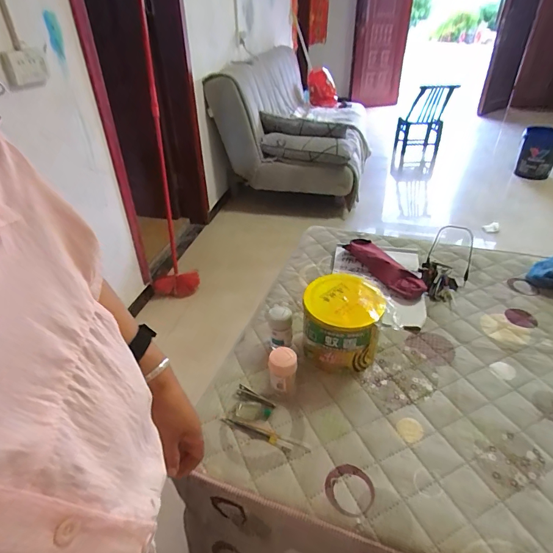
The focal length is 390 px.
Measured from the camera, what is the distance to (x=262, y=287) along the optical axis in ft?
8.596

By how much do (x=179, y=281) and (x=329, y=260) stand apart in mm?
1303

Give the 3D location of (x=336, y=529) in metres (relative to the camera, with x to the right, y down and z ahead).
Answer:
(0.078, 0.332, 0.514)

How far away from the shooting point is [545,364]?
72.5 centimetres

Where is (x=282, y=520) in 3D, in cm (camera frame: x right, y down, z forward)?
(0.9, 33.8, 54.4)

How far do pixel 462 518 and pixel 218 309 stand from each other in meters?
2.102

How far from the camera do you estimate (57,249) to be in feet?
0.780

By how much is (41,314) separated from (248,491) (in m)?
0.450

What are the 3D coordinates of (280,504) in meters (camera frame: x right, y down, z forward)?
(0.005, 0.313, 0.538)

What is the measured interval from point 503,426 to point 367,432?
0.712 ft

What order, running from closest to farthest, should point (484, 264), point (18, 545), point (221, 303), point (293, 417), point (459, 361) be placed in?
point (18, 545), point (293, 417), point (459, 361), point (484, 264), point (221, 303)

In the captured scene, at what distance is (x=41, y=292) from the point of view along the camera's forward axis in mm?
217

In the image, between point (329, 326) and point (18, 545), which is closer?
point (18, 545)

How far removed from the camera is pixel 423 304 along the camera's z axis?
2.834ft

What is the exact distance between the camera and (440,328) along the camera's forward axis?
812mm

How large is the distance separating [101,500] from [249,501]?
0.388m

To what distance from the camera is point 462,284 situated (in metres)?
0.932

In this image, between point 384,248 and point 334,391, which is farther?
point 384,248

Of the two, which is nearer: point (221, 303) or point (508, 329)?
point (508, 329)

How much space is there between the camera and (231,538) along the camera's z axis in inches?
24.75

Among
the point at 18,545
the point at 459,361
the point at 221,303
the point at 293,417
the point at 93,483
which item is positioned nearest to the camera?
the point at 18,545

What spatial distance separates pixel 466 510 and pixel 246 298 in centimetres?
210.6

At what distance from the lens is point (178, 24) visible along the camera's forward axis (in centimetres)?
227.9
